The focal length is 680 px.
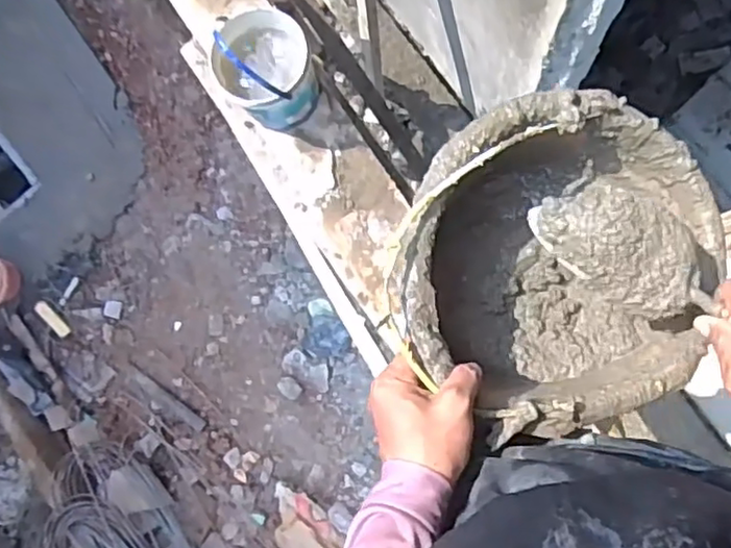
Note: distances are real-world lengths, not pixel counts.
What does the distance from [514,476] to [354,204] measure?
3.381 feet

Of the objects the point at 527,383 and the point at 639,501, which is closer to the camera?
the point at 639,501

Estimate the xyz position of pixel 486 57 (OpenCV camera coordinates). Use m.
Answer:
(0.356, -0.637, 1.995)

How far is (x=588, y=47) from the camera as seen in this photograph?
4.769 feet

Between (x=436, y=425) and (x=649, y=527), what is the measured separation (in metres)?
0.182

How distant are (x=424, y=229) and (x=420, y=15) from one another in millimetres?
2120

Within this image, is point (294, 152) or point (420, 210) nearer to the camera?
point (420, 210)

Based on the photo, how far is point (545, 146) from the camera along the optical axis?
0.665 meters

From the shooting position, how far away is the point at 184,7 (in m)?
1.487

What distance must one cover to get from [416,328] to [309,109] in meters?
0.965

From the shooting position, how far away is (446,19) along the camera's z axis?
6.866 ft

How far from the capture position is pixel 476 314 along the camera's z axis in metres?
0.629

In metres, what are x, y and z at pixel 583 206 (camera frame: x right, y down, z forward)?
(0.170, -0.052, 0.526)

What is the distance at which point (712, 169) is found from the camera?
263.7 centimetres

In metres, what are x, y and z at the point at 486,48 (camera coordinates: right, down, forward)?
(0.346, -0.645, 1.938)

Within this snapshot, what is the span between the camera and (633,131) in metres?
0.585

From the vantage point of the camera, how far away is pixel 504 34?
66.55 inches

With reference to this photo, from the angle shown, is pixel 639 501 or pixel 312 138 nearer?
pixel 639 501

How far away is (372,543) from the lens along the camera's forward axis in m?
0.438

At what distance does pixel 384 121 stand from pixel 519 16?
0.492m

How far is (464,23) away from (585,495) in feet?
5.925

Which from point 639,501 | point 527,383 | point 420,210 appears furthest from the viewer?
point 527,383

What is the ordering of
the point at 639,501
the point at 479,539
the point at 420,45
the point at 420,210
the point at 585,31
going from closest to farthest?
1. the point at 639,501
2. the point at 479,539
3. the point at 420,210
4. the point at 585,31
5. the point at 420,45
